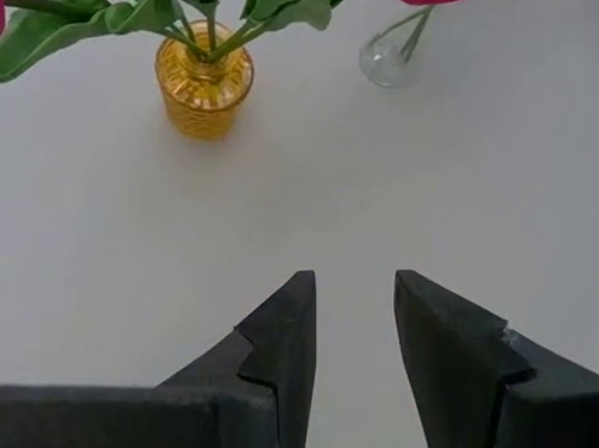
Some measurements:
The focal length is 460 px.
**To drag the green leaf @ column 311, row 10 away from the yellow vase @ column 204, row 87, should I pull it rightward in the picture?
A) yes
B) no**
A

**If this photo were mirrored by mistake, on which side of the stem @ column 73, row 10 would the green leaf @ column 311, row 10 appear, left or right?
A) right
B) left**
B

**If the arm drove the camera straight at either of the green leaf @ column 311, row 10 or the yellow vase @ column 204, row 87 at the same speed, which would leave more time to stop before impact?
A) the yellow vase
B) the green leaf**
A

